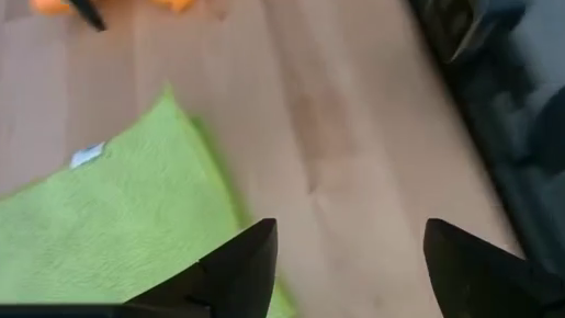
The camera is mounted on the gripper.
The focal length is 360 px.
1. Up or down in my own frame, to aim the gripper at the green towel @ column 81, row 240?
Down
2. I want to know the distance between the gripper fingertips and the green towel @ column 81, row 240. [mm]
Approximately 173 mm
